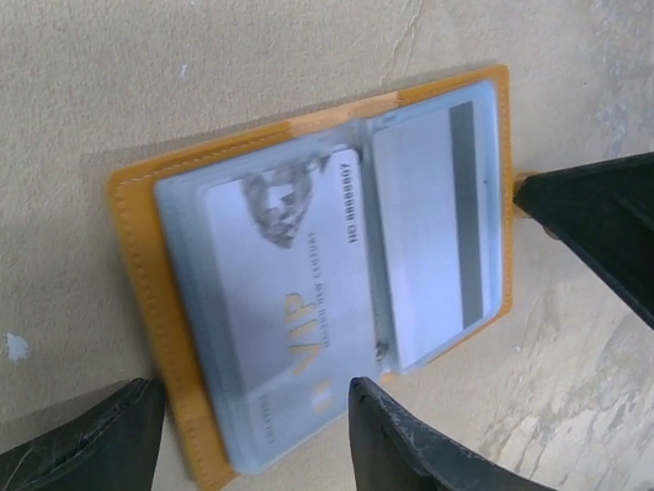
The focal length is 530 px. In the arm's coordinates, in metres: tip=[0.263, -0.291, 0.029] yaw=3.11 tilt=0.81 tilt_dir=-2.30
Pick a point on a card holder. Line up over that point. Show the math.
Card holder: pixel (314, 231)
Spot straight below the gripper: (241, 382)
Error right in the picture ~ 0.024 m
Error up in the picture ~ 0.043 m
Picture right, in the arm's axes = (cos(yaw), sin(yaw)) = (cos(3.11), sin(3.11)) = (-1.000, 0.032)
Picture up, in the arm's axes = (-sin(yaw), cos(yaw)) = (-0.032, -1.000)
Move = error right * picture right + error up * picture up = 0.024 * (-1.000, 0.032) + 0.043 * (-0.032, -1.000) = (-0.025, -0.042) m
Target = tip + move = (0.263, -0.291) + (-0.025, -0.042) = (0.238, -0.333) m
Length of the move = sqrt((-0.025)**2 + (-0.042)**2) = 0.049 m
Lined up before the move (within 0.02 m)? 0.049 >= 0.02, so no
